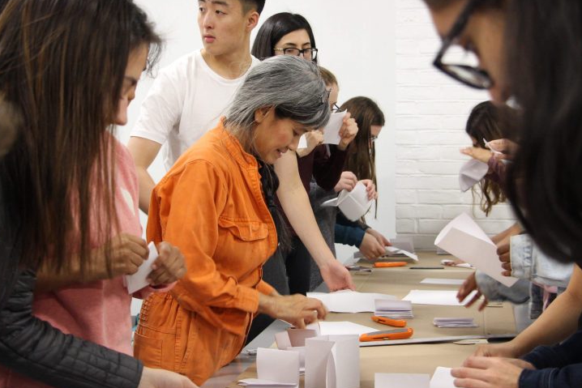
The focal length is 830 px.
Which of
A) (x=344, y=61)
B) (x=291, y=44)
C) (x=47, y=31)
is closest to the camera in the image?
(x=47, y=31)

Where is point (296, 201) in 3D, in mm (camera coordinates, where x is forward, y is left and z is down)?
(2680, -17, 23)

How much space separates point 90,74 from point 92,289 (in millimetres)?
386

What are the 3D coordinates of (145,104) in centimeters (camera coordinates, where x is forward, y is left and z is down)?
(279, 48, -30)

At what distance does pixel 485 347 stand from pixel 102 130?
3.34 ft

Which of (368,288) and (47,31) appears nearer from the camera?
(47,31)

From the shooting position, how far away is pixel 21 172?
1101 millimetres

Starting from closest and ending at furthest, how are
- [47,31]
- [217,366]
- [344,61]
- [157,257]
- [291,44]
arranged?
[47,31], [157,257], [217,366], [291,44], [344,61]

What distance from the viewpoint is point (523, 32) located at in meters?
0.54

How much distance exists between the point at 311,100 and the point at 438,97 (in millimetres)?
2638

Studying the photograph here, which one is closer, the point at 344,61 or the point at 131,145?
the point at 131,145

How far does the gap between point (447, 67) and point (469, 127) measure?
2.88 m

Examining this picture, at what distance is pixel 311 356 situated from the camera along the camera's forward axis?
1622 mm

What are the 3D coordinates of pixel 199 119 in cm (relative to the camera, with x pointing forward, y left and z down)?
(277, 30, -25)

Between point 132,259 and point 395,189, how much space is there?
357 centimetres

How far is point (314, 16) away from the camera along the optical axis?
498cm

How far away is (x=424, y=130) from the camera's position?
15.3 ft

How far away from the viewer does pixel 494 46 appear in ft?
1.92

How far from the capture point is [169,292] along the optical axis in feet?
6.31

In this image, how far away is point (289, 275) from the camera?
323 centimetres

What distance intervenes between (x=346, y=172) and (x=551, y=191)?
3130mm

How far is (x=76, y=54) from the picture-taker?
45.7 inches

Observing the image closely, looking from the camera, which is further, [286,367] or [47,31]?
[286,367]
